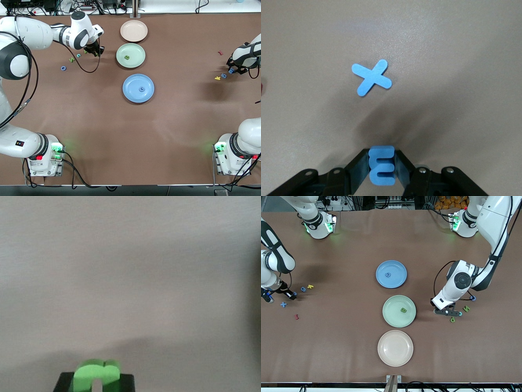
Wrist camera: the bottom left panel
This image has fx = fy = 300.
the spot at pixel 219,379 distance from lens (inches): 8.1
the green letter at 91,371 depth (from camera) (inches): 6.2
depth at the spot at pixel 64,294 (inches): 7.4
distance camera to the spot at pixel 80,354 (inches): 7.7
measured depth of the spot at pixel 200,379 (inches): 8.0
